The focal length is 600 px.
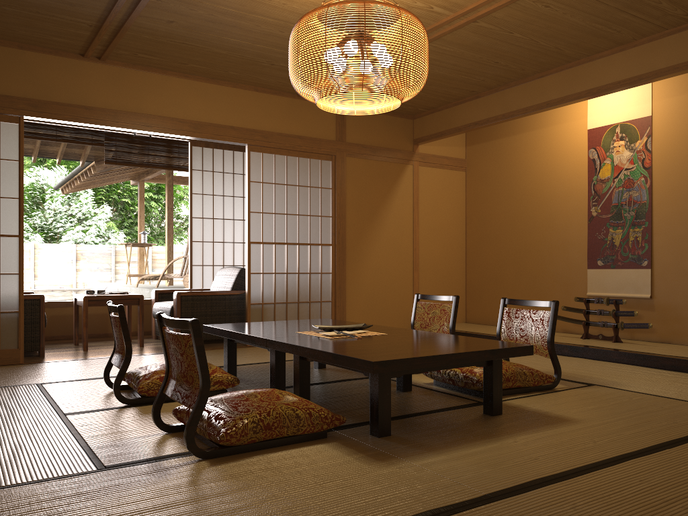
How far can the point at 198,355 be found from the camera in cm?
228

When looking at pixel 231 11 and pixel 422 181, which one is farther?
pixel 422 181

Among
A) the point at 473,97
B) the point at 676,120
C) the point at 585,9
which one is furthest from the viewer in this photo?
the point at 473,97

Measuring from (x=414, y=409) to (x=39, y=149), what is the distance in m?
6.61

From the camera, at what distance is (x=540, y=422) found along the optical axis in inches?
113

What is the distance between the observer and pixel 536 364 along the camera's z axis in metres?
4.63

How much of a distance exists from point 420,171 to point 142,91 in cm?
316

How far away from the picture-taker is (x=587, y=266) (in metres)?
5.86

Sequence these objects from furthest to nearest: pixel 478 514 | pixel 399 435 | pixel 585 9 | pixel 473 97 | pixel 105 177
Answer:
1. pixel 105 177
2. pixel 473 97
3. pixel 585 9
4. pixel 399 435
5. pixel 478 514

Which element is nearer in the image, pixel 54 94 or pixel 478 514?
pixel 478 514

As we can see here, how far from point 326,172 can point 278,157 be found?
0.86 meters

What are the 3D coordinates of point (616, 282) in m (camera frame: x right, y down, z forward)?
(2.56, 0.12, 5.60)

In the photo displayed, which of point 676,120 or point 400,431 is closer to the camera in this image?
point 400,431

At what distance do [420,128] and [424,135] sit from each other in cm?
10

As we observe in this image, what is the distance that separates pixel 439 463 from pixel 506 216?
4.91m

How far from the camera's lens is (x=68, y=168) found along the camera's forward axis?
18756 mm

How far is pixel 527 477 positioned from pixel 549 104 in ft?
13.2

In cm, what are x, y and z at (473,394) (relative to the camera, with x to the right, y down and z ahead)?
(75, 73, 347)

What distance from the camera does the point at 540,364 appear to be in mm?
4637

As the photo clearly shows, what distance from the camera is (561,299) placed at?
20.1ft

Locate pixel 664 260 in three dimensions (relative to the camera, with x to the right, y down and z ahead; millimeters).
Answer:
(2814, -84, 5236)

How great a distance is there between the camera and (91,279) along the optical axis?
1219cm

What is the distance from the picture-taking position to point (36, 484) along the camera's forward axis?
2.03 metres
